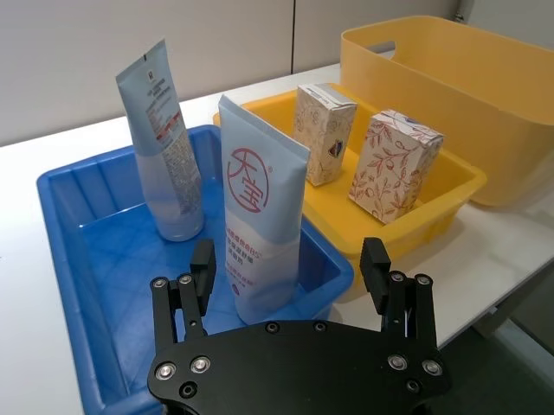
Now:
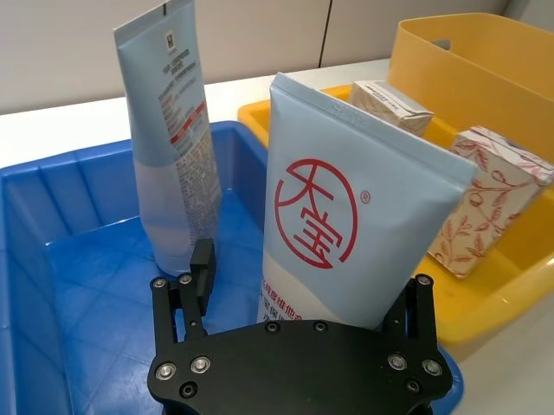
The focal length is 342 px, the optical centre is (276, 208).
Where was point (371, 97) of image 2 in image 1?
[310, 96]
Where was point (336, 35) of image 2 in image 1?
[302, 46]
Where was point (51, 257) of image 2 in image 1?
[84, 235]
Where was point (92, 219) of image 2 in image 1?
[110, 206]
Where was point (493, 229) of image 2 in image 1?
[403, 185]
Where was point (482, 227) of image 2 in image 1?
[397, 185]
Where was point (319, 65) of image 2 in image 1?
[292, 72]
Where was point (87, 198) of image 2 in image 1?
[106, 190]
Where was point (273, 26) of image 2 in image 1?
[246, 45]
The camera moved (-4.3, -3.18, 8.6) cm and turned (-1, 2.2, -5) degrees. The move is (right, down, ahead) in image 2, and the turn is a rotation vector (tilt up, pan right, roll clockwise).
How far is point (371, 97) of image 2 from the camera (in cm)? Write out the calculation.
Same point in image 1: (310, 96)
Lens distortion: small
Without the rotation = (310, 96) rotated by (1, -2.2, 5) degrees = (307, 93)
Disparity in x = 307 − 371 = -64 px
Pixels from centre = 307 − 276 = 31 px
Depth = (focal length × move right − pixels from centre × move ahead) ÷ disparity = (342 × (-4.3) − 31 × 8.6) ÷ (-64) = (-1470.6 − 266.6) ÷ (-64) = -1737.2 ÷ (-64) = 27.1 cm
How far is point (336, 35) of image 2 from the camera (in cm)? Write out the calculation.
Same point in image 1: (302, 46)
Lens distortion: small
Without the rotation = (302, 46) rotated by (1, -2.2, 5) degrees = (303, 41)
Disparity in x = 303 − 336 = -33 px
Pixels from centre = 303 − 276 = 27 px
Depth = (focal length × move right − pixels from centre × move ahead) ÷ disparity = (342 × (-4.3) − 27 × 8.6) ÷ (-33) = (-1470.6 − 232.2) ÷ (-33) = -1702.8 ÷ (-33) = 51.6 cm
